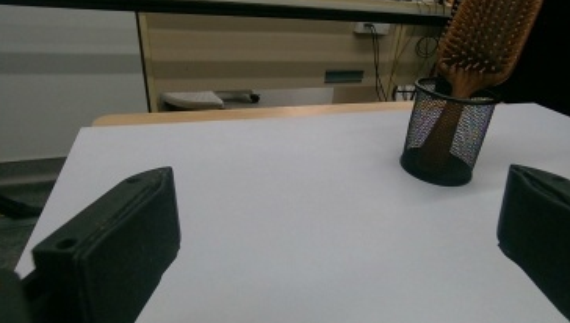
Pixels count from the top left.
<question>Say the depth of the hairbrush at (x=489, y=29). Use inches.</question>
<answer>13.8 inches</answer>
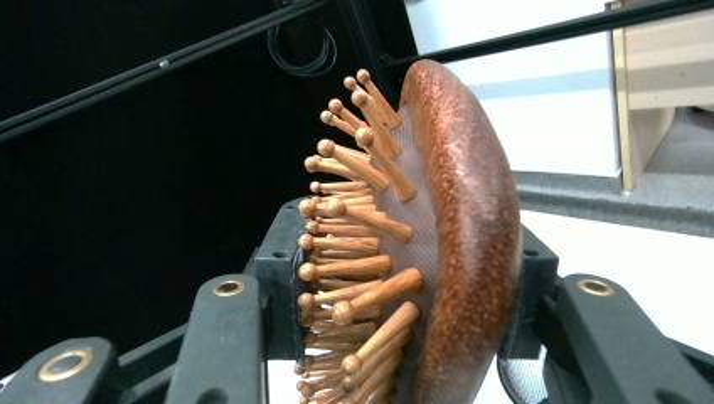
<question>Say the depth of the brush at (x=458, y=219). Use inches.</question>
<answer>2.5 inches</answer>
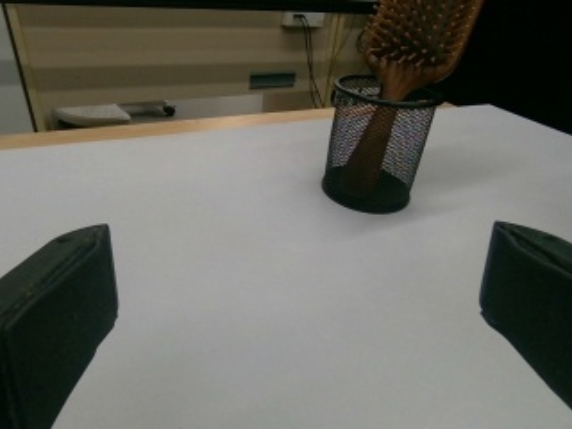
<question>Say the depth of the spot at (x=283, y=20). Use inches.</question>
<answer>57.8 inches</answer>
